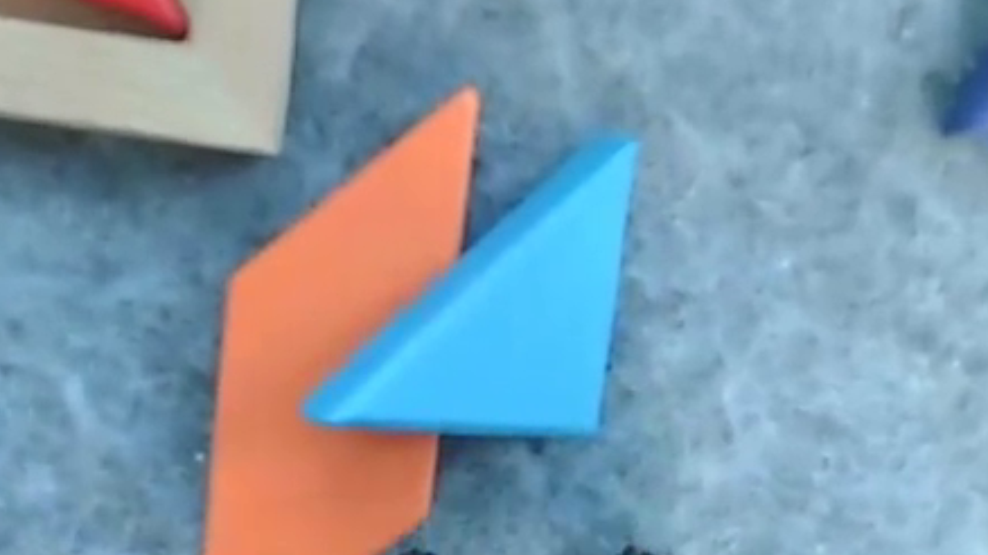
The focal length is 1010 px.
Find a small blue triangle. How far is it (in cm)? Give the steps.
Position in the image: (504, 316)
Edge pixels: (455, 261), (601, 419)
Span in pixels = √((601 - 455)² + (419 - 261)²) = 215 px
Physical span ≈ 2.4 cm
Distance from the camera = focal length × physical span / span in pixels = 1010 × 2.4 / 215 = 11.3 cm
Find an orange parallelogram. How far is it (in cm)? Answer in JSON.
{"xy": [287, 474], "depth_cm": 11.5}
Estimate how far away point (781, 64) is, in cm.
11.8
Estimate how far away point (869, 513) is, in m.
0.126
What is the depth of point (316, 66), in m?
0.116
